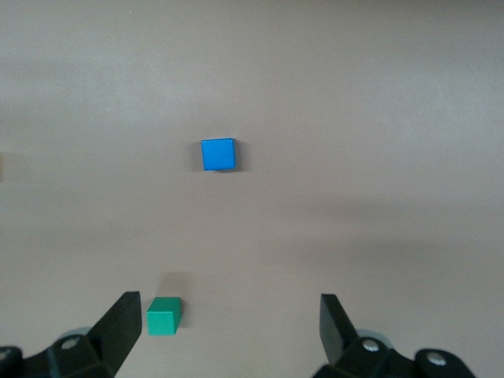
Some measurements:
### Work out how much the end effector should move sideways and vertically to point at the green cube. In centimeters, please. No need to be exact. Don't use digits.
left: fifteen centimetres / down: twenty centimetres

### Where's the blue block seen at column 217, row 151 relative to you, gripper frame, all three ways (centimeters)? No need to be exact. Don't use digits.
left: four centimetres / up: eight centimetres / forward: thirty-four centimetres

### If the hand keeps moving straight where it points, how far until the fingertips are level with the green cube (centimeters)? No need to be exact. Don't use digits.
thirty-seven centimetres

